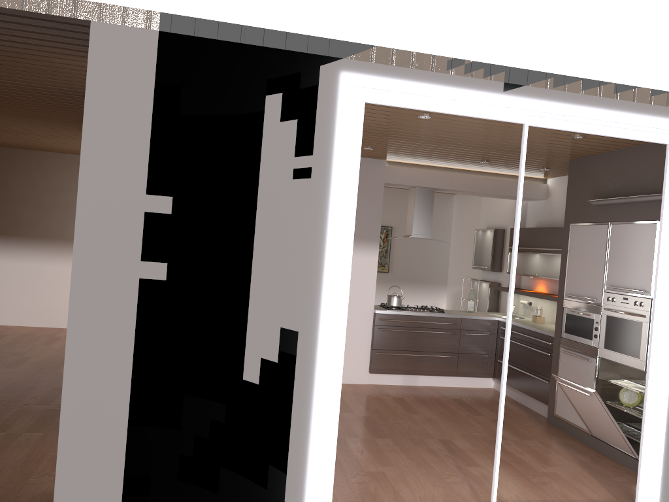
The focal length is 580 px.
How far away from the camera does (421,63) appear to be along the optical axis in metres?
3.39

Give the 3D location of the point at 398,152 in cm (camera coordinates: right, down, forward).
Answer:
(70, -107, 633)

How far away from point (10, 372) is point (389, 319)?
13.8 feet

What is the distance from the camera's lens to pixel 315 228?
329 cm

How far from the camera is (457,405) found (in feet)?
20.8

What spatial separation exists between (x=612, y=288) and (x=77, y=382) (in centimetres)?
438

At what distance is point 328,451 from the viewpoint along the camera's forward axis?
3.37 m

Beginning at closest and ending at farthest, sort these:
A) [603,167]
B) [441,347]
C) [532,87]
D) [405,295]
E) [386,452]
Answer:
1. [532,87]
2. [386,452]
3. [603,167]
4. [441,347]
5. [405,295]

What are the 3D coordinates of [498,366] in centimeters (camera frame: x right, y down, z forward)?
(201, 142, 712)

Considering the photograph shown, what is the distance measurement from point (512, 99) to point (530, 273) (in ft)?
12.9

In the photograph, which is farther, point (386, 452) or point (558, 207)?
point (558, 207)

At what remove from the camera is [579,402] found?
5.03m

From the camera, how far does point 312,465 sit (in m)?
3.33

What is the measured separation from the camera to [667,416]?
380cm

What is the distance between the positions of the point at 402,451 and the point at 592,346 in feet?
6.84

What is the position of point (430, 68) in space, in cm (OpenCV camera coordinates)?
(57, -107, 341)

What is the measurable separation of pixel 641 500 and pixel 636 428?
4.92 ft

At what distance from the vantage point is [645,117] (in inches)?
146

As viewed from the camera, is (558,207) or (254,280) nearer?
(254,280)

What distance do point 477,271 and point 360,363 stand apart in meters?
2.82

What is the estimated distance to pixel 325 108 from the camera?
3.29 metres

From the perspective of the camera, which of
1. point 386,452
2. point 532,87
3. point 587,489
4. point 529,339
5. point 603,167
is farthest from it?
point 529,339

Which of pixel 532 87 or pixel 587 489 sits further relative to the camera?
pixel 587 489
